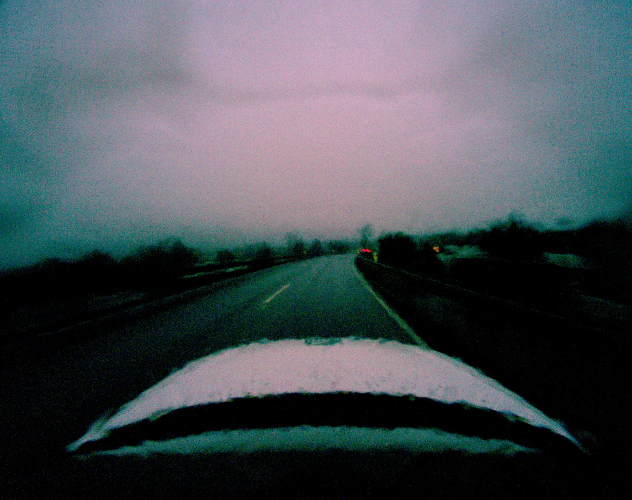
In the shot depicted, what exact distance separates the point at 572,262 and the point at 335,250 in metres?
58.7

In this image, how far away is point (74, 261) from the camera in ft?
22.4

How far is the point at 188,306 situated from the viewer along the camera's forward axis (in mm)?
6273

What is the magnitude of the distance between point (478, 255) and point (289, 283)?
7033 millimetres

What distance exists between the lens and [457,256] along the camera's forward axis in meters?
6.68

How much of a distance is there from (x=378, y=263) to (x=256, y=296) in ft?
26.5

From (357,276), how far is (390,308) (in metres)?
7.57

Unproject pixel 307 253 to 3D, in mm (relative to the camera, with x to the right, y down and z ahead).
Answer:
(-1979, 688, 37126)

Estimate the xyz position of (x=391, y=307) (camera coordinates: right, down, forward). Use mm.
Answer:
(1831, 1492, 6050)

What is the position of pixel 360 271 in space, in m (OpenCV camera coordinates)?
(2.77, 1.56, 16.09)

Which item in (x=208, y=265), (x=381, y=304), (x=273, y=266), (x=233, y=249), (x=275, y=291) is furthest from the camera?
(x=273, y=266)

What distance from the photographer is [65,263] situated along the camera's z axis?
6.54 metres

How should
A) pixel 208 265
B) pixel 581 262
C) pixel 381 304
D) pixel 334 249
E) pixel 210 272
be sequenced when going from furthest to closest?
pixel 334 249
pixel 210 272
pixel 208 265
pixel 381 304
pixel 581 262

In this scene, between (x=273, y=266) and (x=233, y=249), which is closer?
(x=233, y=249)

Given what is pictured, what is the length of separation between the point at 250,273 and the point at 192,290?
6428mm

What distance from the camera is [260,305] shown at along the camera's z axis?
6456 millimetres

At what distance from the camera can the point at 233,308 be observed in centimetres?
589

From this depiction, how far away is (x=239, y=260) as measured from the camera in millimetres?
14881

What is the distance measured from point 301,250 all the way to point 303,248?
0.36m

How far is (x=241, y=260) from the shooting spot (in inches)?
596

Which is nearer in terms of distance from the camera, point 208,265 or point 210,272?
point 208,265

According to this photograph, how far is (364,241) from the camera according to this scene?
44.2ft

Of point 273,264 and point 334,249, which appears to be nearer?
point 273,264
